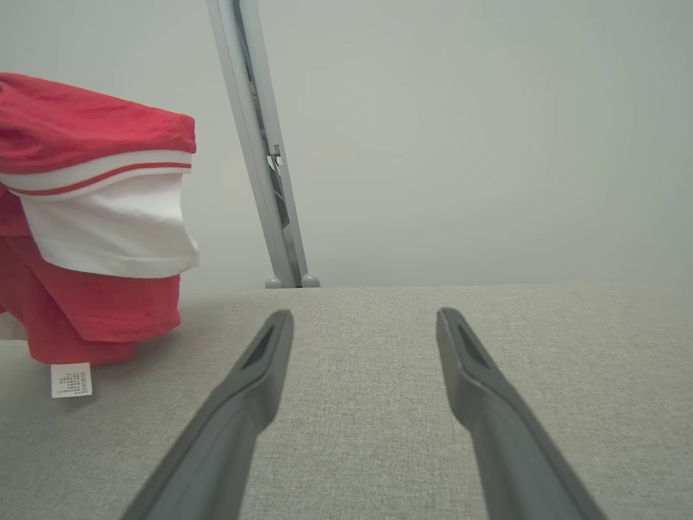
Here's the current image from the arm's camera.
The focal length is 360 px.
Measured from the camera, the garment seen at 78,123 is 0.24 meters away.
Of the surface at 24,189 and the surface at 136,224, the one farther from the camera is the surface at 136,224.
As far as I can tell, the surface at 145,245 is 0.25 meters from the camera.
